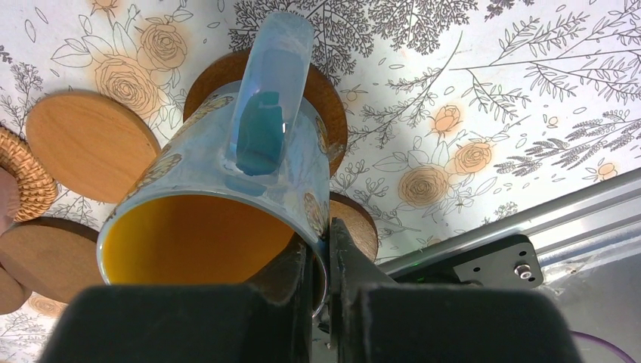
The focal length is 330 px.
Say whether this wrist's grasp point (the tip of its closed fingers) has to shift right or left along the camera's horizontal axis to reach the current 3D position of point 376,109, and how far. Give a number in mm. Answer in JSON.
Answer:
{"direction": "right", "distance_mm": 36}

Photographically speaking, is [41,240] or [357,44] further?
[41,240]

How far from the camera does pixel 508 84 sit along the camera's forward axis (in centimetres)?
20.8

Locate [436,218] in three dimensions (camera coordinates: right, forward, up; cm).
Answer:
(9.4, 27.3, -2.8)

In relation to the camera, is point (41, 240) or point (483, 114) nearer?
point (483, 114)

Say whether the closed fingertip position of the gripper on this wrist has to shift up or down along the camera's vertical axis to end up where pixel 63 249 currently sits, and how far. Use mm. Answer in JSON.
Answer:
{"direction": "down", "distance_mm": 38}

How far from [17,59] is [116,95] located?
58mm

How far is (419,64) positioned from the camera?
202mm

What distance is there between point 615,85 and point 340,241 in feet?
0.730

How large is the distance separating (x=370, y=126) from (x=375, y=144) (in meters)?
0.014

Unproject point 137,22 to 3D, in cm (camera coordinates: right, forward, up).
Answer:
(-10.9, 19.0, 9.6)

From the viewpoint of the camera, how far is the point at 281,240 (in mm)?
166

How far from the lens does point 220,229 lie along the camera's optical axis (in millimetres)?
168

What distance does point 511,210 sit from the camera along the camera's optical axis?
267 mm

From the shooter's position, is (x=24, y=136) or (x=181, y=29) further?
(x=24, y=136)

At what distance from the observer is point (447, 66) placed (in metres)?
0.203

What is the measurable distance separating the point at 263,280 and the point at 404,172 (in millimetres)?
187

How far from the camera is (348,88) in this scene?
211mm

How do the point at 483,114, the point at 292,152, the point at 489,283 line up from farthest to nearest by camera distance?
the point at 489,283 > the point at 483,114 > the point at 292,152

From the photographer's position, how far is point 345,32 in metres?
0.192

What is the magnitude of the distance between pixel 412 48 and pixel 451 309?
19.5 cm

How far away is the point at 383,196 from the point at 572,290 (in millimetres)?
227

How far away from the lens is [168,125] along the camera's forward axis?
0.746ft

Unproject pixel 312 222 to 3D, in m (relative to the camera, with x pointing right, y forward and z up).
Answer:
(-0.004, 0.116, -0.013)

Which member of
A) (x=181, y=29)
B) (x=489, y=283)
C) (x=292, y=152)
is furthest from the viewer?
(x=489, y=283)

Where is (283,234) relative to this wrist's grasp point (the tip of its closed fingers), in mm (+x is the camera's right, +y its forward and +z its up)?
(-19, 17, -7)

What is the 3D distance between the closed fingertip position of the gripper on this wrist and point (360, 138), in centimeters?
10.1
